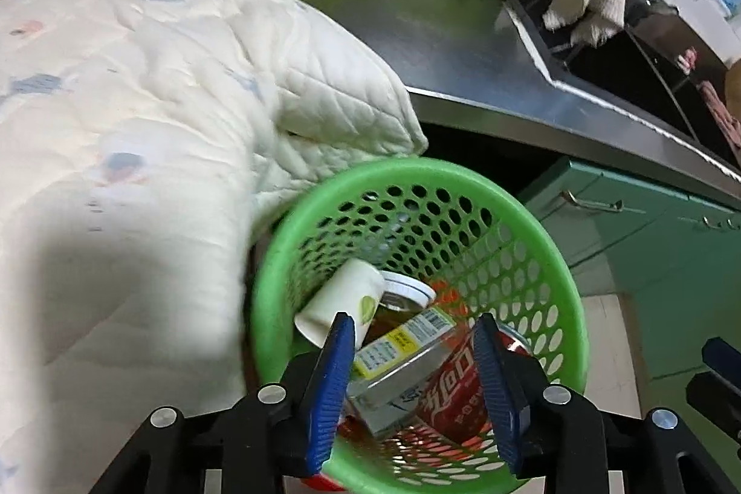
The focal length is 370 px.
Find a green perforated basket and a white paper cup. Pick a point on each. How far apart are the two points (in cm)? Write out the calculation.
Green perforated basket: at (426, 219), depth ~ 37.0 cm
White paper cup: at (355, 290), depth ~ 35.8 cm
Offset in the image plane ~ 9.8 cm
Depth offset = 37.0 - 35.8 = 1.2 cm
Total distance = sqrt(offset in the image plane**2 + depth offset**2) = sqrt(9.8**2 + 1.2**2) = 9.9 cm
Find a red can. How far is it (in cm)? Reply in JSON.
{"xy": [453, 399], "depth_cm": 28.9}
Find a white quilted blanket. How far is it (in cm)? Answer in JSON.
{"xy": [124, 115], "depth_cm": 14.8}
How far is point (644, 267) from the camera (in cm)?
91.9
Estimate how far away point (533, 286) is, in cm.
34.5
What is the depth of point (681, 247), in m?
0.800
